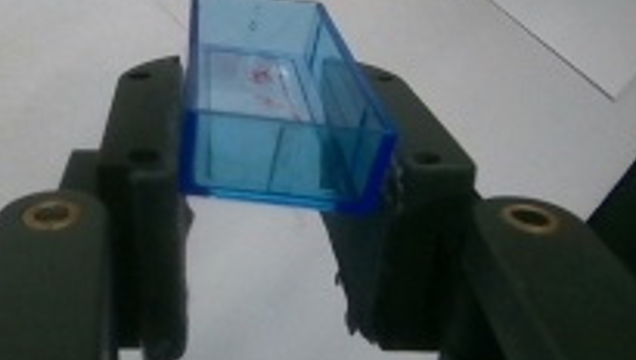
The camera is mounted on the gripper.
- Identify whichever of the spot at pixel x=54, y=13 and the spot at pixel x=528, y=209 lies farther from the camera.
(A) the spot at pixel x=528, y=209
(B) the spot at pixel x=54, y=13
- B
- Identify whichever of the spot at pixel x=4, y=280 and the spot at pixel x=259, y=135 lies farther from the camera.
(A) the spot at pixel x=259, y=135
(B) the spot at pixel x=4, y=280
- A
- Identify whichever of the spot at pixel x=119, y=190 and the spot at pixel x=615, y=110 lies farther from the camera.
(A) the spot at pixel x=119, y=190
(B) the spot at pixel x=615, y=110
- B
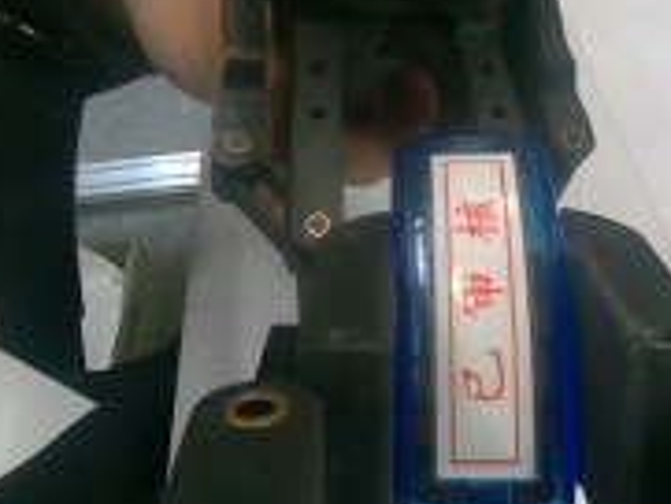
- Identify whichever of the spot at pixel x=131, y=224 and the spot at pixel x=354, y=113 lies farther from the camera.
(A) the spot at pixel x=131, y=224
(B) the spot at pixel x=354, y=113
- A
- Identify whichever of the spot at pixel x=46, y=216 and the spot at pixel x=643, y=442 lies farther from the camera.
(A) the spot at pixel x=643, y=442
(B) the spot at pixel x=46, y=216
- B
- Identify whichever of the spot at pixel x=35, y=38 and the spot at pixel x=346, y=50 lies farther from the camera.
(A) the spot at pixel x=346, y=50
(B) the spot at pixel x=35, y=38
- B
